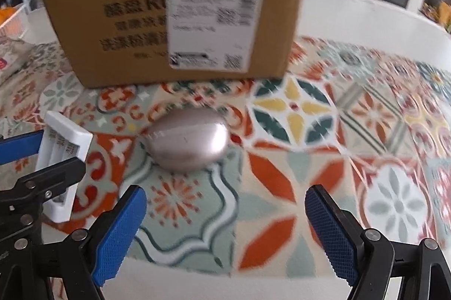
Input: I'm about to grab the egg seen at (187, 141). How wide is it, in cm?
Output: 6.1 cm
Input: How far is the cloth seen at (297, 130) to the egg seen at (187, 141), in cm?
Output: 9.8 cm
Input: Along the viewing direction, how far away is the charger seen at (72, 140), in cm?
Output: 13.1 cm
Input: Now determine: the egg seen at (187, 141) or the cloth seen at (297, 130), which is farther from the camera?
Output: the cloth
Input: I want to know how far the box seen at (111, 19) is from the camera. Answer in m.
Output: 0.168 m
